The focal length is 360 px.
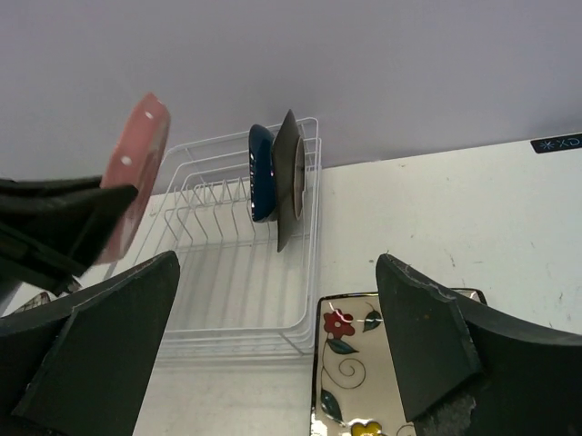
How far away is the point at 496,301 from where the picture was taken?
0.444 metres

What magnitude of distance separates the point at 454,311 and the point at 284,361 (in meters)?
0.420

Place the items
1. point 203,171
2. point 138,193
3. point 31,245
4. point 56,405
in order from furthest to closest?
point 203,171
point 138,193
point 31,245
point 56,405

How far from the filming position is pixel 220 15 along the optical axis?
19.89 inches

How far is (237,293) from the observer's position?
22.08 inches

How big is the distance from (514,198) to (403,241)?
17.8 centimetres

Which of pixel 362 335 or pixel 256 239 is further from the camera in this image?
pixel 256 239

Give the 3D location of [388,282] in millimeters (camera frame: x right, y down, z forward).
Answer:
(37, 22, 134)

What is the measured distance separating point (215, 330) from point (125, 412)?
17.53 inches

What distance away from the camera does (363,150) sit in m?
0.661

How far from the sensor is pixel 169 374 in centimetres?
50.6

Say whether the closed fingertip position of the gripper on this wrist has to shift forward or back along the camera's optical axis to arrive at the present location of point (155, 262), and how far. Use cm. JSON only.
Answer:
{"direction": "back", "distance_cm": 2.2}

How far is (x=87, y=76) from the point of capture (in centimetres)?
59.3

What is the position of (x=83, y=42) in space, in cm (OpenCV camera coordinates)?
(-32.4, -28.2, 54.8)

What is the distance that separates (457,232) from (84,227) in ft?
1.554

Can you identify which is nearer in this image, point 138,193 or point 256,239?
point 138,193

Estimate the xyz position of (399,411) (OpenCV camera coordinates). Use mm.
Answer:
(120, 209, 390)

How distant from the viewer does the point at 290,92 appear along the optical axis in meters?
0.595

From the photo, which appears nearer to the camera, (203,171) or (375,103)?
(375,103)

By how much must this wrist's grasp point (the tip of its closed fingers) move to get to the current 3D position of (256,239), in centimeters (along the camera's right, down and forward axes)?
(-5.4, 1.1, 47.2)

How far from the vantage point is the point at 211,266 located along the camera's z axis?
61.2 cm

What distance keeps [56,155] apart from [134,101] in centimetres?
24.6

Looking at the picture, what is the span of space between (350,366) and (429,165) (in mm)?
371

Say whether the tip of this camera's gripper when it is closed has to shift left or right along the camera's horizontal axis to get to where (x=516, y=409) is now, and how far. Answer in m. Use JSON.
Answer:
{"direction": "right", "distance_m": 0.047}

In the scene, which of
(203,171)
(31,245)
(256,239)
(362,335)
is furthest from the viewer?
(203,171)

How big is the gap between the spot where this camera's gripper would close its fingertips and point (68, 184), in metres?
0.224

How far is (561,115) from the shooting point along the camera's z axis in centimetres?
56.5
